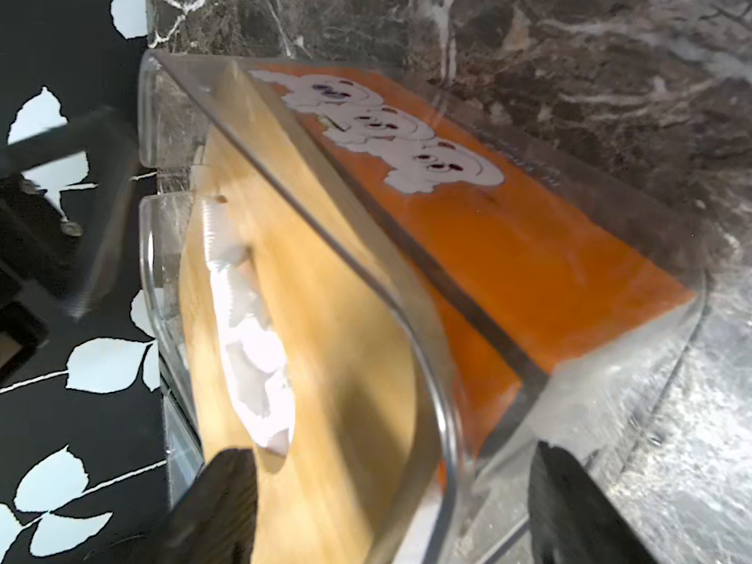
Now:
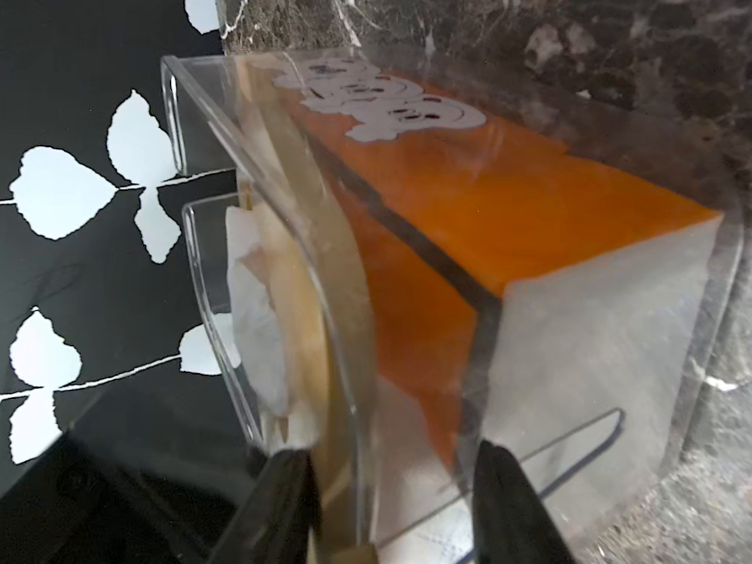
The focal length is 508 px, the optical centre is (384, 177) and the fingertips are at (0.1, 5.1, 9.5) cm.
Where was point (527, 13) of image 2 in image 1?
[459, 87]
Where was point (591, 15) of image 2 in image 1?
[509, 98]
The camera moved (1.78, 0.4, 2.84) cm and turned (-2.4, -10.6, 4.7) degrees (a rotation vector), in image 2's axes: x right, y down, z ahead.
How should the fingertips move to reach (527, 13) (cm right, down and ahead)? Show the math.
Same point in image 1: (459, 87)
Lens distortion: small, but non-square pixels can throw off triangulation
Depth ≈ 17.2 cm
Right of the camera ≈ 4.8 cm
Down from the camera ≈ -5.2 cm
From the fingertips = (right, down, depth) - fingertips = (4.8, -5.2, 17.2) - (0.1, 5.1, 9.5) = (4.7, -10.3, 7.7) cm
If I closed now, would that point be between the fingertips? no
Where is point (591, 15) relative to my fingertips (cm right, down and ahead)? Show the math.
Same point in image 1: (509, 98)
Lens distortion: small, but non-square pixels can throw off triangulation
Depth ≈ 15.1 cm
Right of the camera ≈ 6.2 cm
Down from the camera ≈ -4.5 cm
From the fingertips = (right, down, depth) - fingertips = (6.2, -4.5, 15.1) - (0.1, 5.1, 9.5) = (6.1, -9.6, 5.6) cm
If I closed now, would that point be between the fingertips? no
